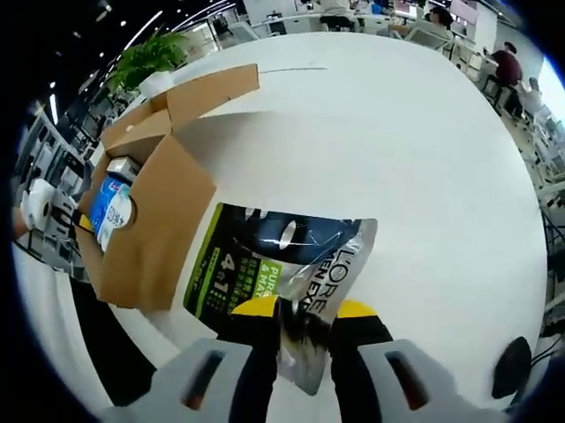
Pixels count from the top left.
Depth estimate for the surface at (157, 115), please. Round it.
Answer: The estimated depth of the surface at (157, 115) from the camera is 0.24 m.
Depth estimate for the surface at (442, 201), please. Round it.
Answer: The estimated depth of the surface at (442, 201) from the camera is 0.15 m.
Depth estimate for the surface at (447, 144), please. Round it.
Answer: The estimated depth of the surface at (447, 144) from the camera is 0.18 m.
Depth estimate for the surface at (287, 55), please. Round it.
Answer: The estimated depth of the surface at (287, 55) from the camera is 0.38 m.
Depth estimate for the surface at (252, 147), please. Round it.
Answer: The estimated depth of the surface at (252, 147) from the camera is 0.22 m.
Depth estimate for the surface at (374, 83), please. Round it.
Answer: The estimated depth of the surface at (374, 83) from the camera is 0.25 m.
